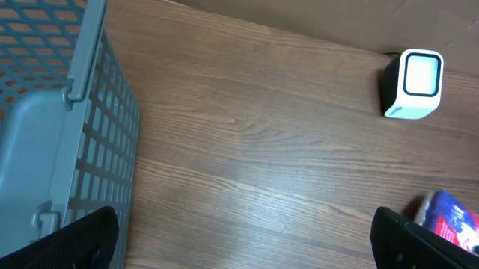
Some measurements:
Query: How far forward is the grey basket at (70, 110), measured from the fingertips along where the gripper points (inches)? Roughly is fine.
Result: 5
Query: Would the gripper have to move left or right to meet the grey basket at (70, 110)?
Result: left
